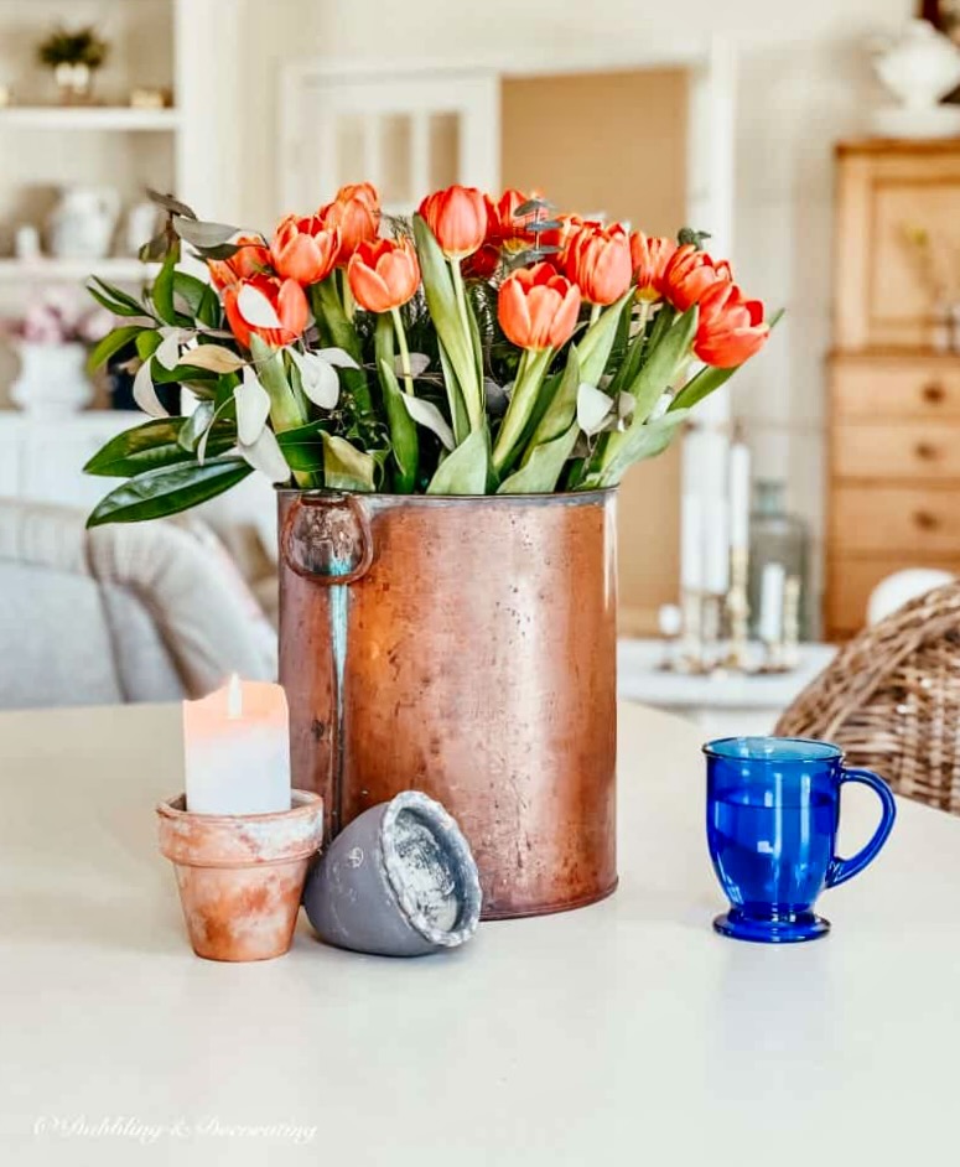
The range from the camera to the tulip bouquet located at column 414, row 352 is 5.4 feet.
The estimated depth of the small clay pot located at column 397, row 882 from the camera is 5.2 feet.
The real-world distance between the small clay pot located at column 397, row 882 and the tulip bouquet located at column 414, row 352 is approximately 1.0 feet.
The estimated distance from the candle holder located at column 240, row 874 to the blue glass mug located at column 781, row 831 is 1.0 feet.
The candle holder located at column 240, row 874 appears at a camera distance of 5.1 feet.
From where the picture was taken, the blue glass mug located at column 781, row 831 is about 5.3 feet away.
